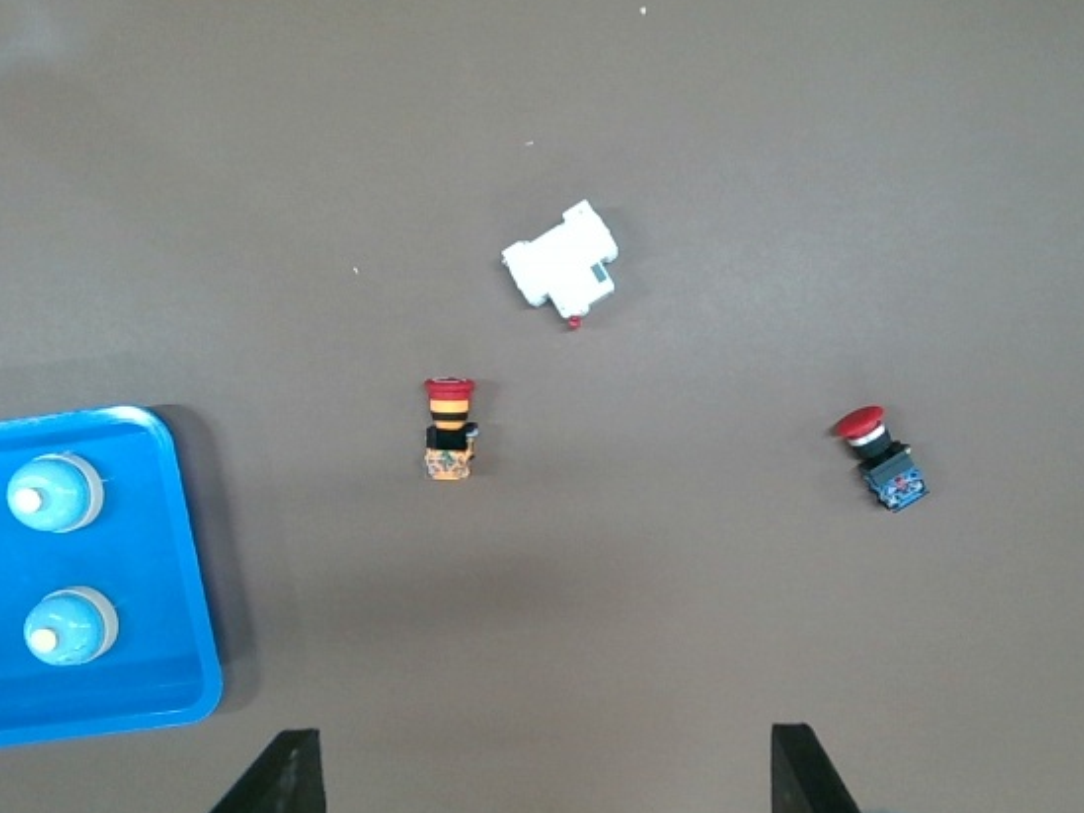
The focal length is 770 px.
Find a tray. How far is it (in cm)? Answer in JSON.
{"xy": [160, 677], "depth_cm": 64.3}
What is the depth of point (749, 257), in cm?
58.7
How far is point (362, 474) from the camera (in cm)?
61.9
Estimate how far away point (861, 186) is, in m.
0.578
